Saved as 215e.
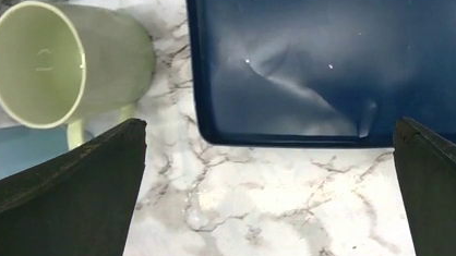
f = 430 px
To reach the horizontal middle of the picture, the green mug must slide right.
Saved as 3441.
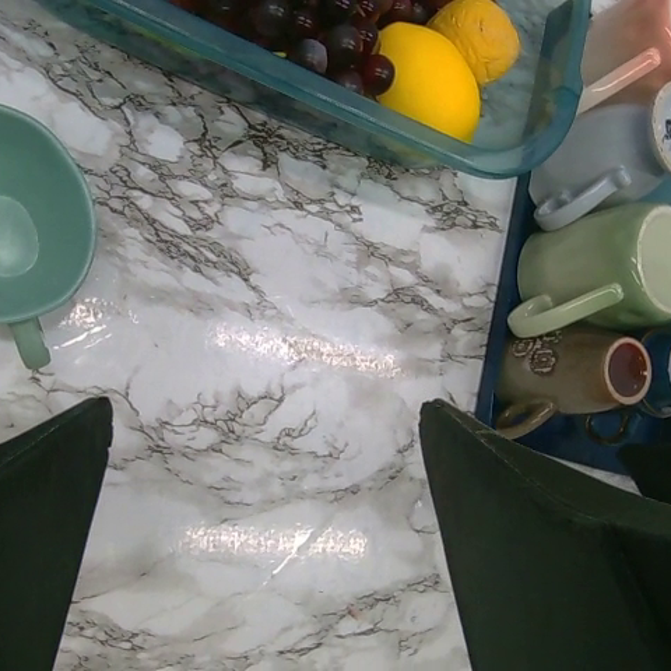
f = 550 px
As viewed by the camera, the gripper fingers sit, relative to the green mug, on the left.
